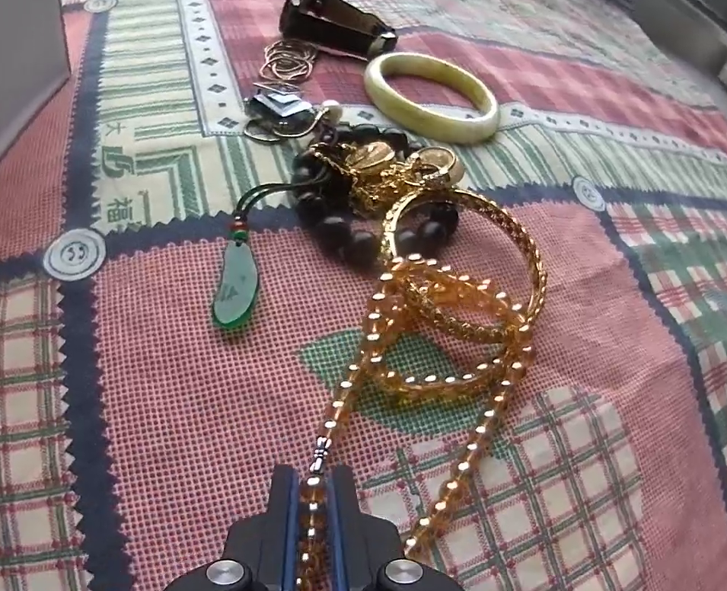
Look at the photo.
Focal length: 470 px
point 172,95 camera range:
197 mm
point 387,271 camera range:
151 mm
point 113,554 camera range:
93 mm
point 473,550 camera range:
118 mm
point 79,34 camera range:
219 mm
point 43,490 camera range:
96 mm
